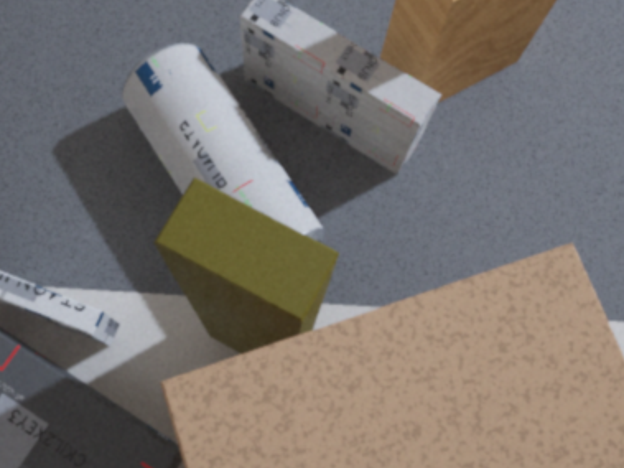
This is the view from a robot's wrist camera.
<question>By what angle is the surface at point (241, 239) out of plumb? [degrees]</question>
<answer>90 deg.</answer>
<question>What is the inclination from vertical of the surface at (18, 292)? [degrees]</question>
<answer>90 deg.</answer>
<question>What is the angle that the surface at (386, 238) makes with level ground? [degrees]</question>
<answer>0 deg.</answer>
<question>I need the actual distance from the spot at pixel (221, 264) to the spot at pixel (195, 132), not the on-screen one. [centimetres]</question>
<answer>18 cm.</answer>
